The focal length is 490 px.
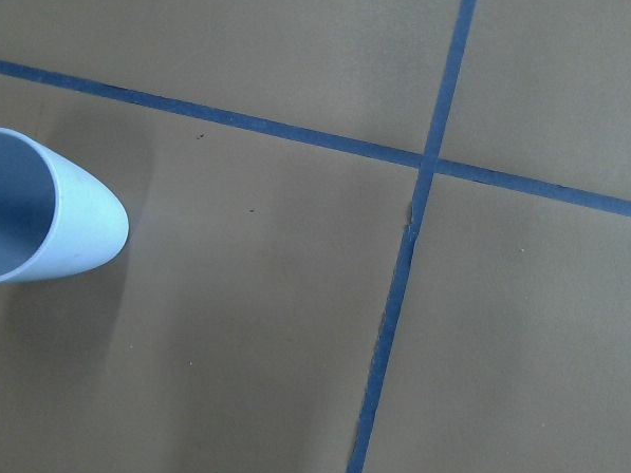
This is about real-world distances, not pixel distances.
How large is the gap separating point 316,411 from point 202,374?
80mm

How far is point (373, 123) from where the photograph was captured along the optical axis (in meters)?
0.337

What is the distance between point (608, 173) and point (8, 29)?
17.27 inches

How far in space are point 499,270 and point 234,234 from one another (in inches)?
7.05

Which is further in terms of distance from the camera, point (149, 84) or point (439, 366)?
point (149, 84)

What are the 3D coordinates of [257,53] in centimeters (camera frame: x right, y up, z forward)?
(-4.1, 13.0, 34.8)

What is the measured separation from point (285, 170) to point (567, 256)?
0.195m

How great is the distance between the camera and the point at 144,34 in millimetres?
354

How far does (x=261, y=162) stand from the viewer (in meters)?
0.340

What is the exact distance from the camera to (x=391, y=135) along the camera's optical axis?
13.22 inches

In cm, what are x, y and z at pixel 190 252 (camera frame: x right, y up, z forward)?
(-8.6, -1.1, 33.6)

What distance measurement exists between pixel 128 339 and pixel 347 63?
24.4 centimetres

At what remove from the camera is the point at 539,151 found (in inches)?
12.94

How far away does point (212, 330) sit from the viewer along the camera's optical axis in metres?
0.330

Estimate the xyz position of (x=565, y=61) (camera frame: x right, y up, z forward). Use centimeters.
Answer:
(17.0, 11.9, 33.3)

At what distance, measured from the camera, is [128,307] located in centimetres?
33.5

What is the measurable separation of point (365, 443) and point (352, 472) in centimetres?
2.0

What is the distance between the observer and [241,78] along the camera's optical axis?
0.346 meters

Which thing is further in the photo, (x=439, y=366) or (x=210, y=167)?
(x=210, y=167)

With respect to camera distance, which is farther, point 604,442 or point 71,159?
point 71,159

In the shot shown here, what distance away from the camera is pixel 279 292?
1.083 feet
